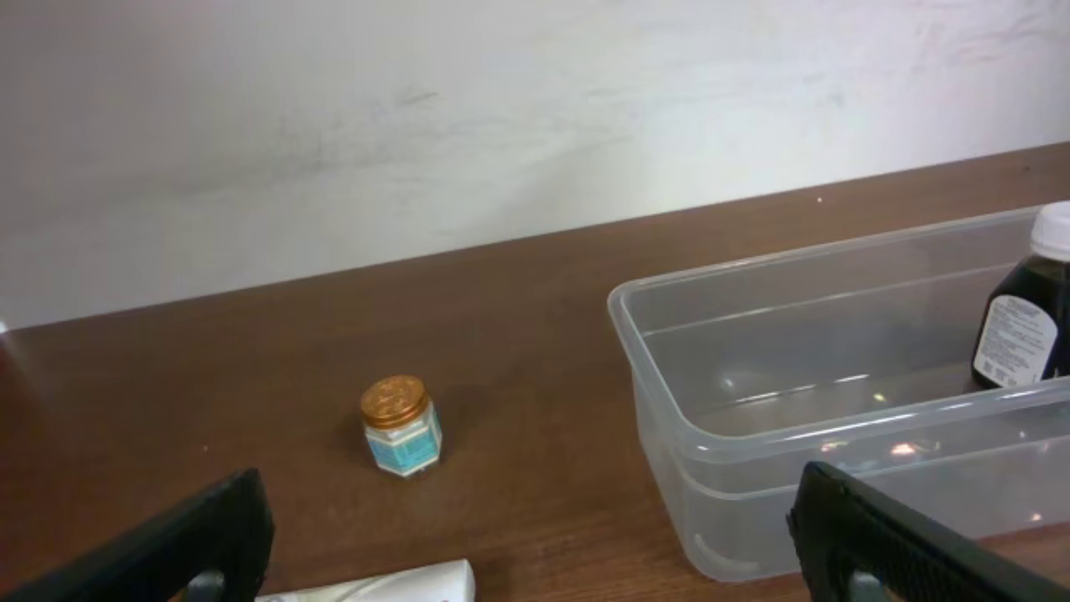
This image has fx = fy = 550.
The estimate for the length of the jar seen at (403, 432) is 60 millimeters.
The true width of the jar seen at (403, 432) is 42 millimeters.
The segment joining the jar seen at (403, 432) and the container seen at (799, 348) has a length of 245 millimeters.
